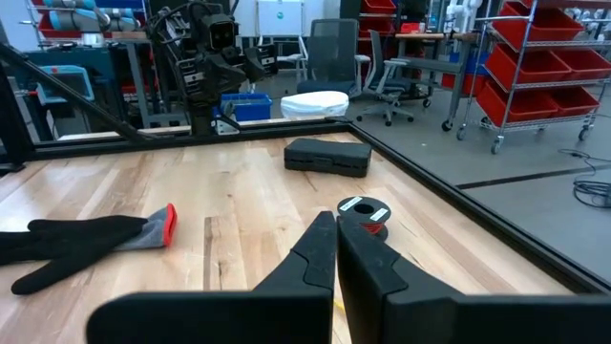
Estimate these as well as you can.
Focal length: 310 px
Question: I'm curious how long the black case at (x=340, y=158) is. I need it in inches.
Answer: ~6.2 inches.

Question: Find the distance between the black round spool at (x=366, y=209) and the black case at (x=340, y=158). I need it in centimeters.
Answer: ~17.3 centimeters.

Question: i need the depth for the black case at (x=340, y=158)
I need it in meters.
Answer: ~0.556 meters.

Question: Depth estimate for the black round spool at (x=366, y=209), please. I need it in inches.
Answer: ~15.8 inches.

